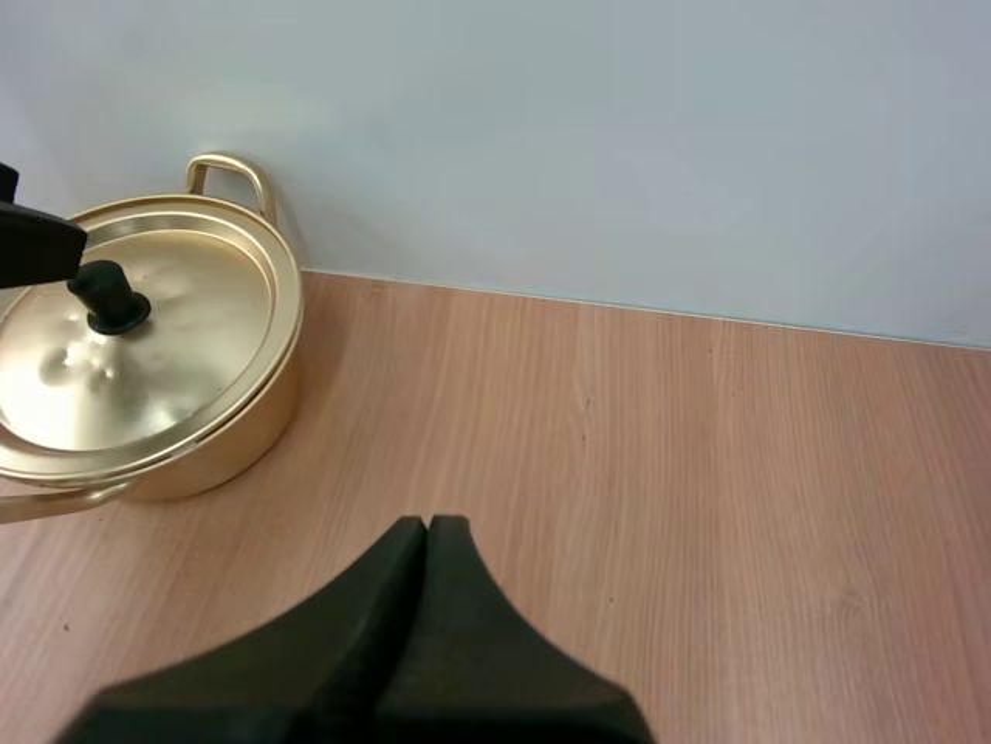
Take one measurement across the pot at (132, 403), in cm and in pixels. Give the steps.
True size ≈ 16.4 cm
Edge pixels: (150, 197), (150, 499)
Apparent size = 499 - 197 = 302 px
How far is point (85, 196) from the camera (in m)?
0.374
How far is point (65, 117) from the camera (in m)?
0.323
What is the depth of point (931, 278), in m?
0.322
